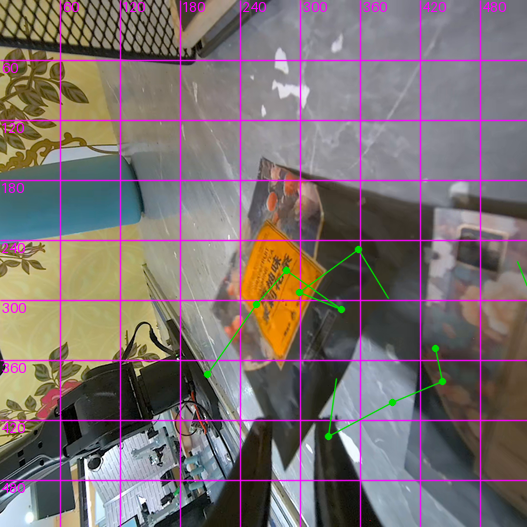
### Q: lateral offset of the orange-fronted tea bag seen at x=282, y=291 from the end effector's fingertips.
For the orange-fronted tea bag seen at x=282, y=291: 2 mm left.

